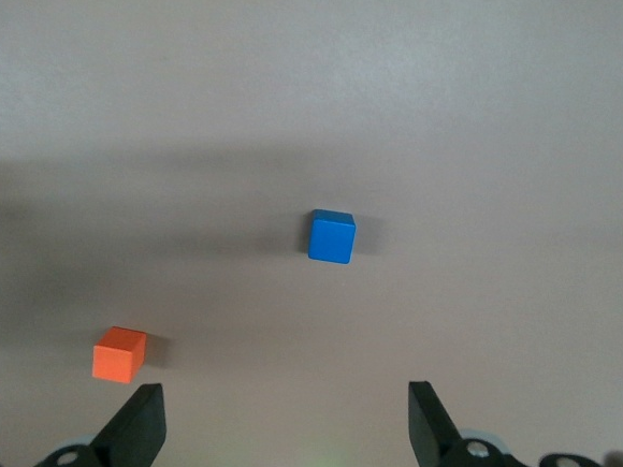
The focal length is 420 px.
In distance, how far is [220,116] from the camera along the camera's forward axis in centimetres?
49.2

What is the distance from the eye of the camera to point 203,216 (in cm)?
52.8

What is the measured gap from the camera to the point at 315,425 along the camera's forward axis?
62.3 centimetres

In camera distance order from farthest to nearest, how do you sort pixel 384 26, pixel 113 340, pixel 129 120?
pixel 113 340 → pixel 129 120 → pixel 384 26

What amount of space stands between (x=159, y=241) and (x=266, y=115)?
0.698ft

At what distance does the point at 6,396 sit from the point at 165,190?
41.6cm

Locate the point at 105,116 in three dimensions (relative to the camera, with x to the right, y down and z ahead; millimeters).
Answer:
(-244, -139, 493)

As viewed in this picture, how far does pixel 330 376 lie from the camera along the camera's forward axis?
0.596 m

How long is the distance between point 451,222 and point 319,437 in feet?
1.245

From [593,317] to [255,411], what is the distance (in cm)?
49.8

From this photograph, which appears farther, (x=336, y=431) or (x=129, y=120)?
(x=336, y=431)

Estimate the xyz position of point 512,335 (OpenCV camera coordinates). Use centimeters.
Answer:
(28.1, 14.2, 57.2)

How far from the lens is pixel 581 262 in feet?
1.767

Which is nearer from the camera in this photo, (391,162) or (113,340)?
(391,162)

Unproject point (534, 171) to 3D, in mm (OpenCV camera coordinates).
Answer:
(273, -76, 505)

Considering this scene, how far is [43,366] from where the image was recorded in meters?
0.599

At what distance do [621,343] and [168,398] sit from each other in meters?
0.656

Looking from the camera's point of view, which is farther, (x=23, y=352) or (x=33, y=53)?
(x=23, y=352)

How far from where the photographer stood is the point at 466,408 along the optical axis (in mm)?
610

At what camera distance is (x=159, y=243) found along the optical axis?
0.540 m

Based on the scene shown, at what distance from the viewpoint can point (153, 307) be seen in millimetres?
567

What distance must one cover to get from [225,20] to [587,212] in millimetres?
494

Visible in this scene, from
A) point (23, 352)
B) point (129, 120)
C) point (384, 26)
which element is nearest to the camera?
point (384, 26)
